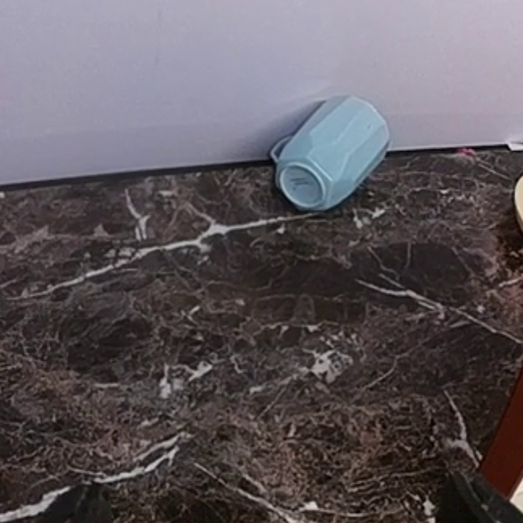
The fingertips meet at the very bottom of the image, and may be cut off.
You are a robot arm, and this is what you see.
Is the pale blue cup seen at column 324, row 161 positioned to the left or right of the gripper in this frame? Right.
Camera-to-pale blue cup seen at column 324, row 161 range in cm? About 48.5 cm.
